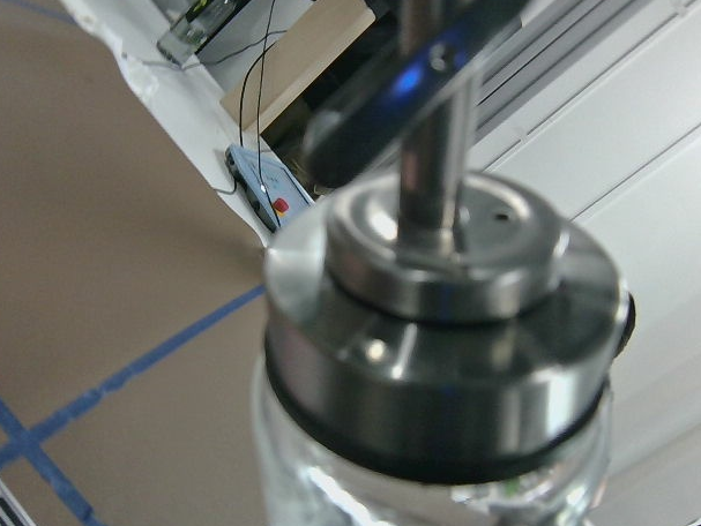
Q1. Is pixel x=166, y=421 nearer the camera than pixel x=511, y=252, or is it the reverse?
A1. pixel x=511, y=252

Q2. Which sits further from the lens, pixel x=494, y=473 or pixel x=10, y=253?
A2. pixel x=10, y=253

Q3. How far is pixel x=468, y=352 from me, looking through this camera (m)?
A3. 0.146 metres

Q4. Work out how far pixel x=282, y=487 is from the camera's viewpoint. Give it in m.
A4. 0.190 metres

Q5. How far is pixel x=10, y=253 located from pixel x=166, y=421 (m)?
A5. 0.150 metres

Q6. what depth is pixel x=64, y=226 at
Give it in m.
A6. 0.405 metres

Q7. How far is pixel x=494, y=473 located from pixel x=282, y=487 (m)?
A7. 0.078 metres

